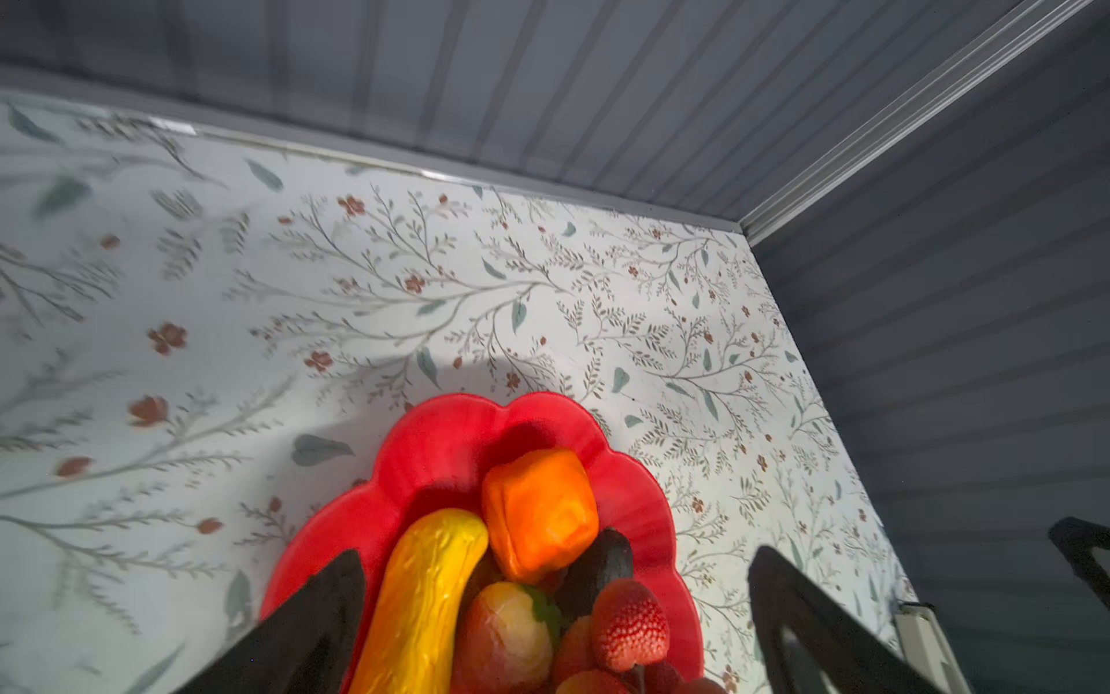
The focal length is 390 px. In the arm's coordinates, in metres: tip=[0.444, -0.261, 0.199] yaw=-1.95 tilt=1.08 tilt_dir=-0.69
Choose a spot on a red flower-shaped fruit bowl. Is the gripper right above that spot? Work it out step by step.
Red flower-shaped fruit bowl: at (460, 435)
Where the gripper would land: (414, 584)
Offset right in the image ≈ 0.016 m
Offset up in the image ≈ 0.076 m
Image right, in the arm's axes = (cos(yaw), sin(yaw)) = (cos(-1.95), sin(-1.95)) = (-0.370, -0.929)
Image up, in the arm's axes = (-sin(yaw), cos(yaw)) = (0.929, -0.370)
Move = offset right × image right + offset up × image up = 0.016 × (-0.370, -0.929) + 0.076 × (0.929, -0.370) = (0.065, -0.043) m
New position = tip + move = (0.444, -0.261) + (0.065, -0.043) = (0.509, -0.304) m
Length of the move = √(0.065² + (-0.043)²) = 0.078 m
Lined up (within 0.02 m)? 0.078 ≥ 0.02, so no
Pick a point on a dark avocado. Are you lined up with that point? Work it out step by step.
Dark avocado: at (603, 565)
Where the gripper would land: (414, 584)
Offset right in the image ≈ 0.114 m
Offset up in the image ≈ 0.009 m
Image right, in the arm's axes = (cos(yaw), sin(yaw)) = (cos(-1.95), sin(-1.95)) = (-0.370, -0.929)
Image up, in the arm's axes = (-sin(yaw), cos(yaw)) = (0.929, -0.370)
Move = offset right × image right + offset up × image up = 0.114 × (-0.370, -0.929) + 0.009 × (0.929, -0.370) = (-0.034, -0.109) m
New position = tip + move = (0.444, -0.261) + (-0.034, -0.109) = (0.410, -0.370) m
Length of the move = √((-0.034)² + (-0.109)²) = 0.114 m
Lined up (within 0.02 m)? 0.114 ≥ 0.02, so no
